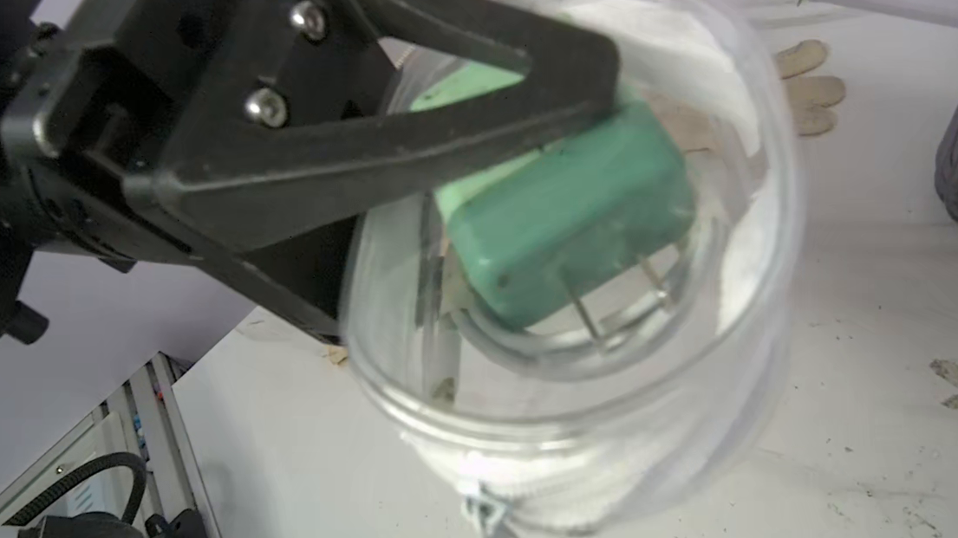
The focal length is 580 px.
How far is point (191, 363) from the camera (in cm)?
68.7
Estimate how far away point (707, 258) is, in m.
0.099
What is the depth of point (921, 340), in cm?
36.2
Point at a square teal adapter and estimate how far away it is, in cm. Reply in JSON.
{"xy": [557, 220], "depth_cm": 9.7}
